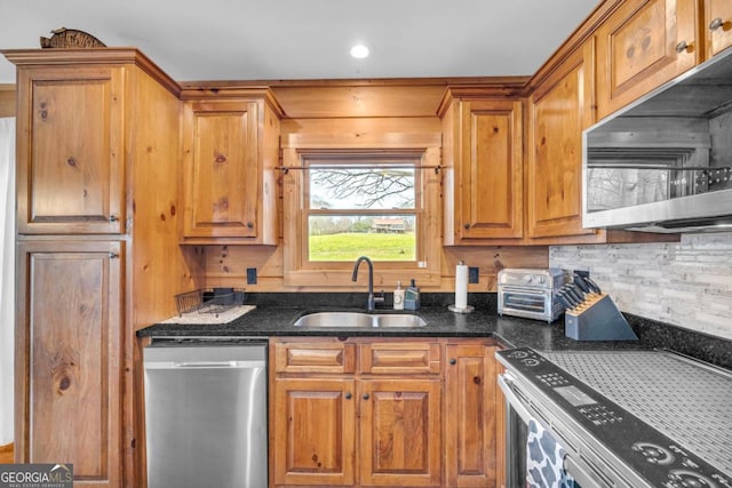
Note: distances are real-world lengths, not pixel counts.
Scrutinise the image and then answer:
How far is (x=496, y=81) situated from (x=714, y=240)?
1594 millimetres

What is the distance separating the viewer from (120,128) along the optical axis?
5.14ft

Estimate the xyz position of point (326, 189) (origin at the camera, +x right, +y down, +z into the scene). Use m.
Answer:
(-0.29, -0.41, 2.34)

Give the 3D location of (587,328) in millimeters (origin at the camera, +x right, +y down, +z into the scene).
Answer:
(1027, 393, 1473)

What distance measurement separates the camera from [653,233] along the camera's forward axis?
131 cm

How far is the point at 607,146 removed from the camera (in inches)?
42.1

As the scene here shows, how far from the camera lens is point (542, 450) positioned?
989 millimetres

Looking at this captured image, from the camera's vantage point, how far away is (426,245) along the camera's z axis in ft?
7.48

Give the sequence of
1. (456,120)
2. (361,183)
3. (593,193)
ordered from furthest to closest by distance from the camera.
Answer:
1. (361,183)
2. (456,120)
3. (593,193)

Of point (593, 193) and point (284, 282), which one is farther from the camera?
point (284, 282)

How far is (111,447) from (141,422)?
0.15 meters

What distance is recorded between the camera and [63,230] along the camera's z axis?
1.57m

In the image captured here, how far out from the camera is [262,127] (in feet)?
6.42

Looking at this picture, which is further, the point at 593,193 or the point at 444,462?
the point at 444,462

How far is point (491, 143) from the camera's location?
1932 millimetres

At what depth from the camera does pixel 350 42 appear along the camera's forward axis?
186cm

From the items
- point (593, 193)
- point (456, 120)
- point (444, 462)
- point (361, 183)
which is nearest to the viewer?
point (593, 193)

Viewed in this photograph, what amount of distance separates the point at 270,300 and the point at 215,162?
3.22 ft

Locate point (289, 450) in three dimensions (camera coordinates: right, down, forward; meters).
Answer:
(-0.40, 1.08, 1.65)

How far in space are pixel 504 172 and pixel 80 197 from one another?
230cm

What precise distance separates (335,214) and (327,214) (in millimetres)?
59

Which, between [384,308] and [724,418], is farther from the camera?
[384,308]

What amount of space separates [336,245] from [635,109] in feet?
5.82
